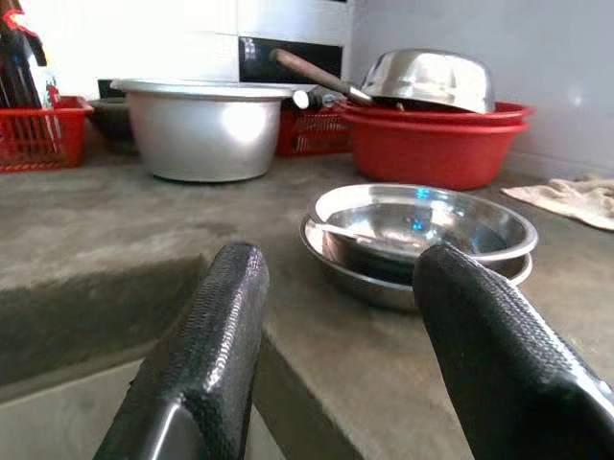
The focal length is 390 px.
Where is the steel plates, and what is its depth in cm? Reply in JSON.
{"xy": [422, 236], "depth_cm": 32.5}
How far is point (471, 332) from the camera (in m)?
0.072
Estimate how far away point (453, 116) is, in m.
0.473
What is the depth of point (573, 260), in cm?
34.9
